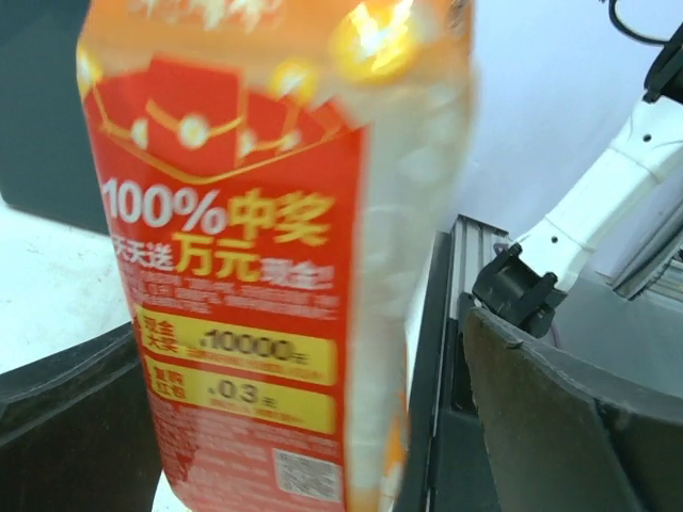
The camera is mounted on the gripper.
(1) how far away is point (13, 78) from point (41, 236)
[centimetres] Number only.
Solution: 18.2
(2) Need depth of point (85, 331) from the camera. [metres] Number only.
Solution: 0.460
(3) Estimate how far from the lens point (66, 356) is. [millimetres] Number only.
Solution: 95
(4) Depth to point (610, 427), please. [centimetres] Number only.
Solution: 6.7
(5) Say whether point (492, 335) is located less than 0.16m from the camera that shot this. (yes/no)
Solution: Yes
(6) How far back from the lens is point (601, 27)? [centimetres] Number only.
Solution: 60.6
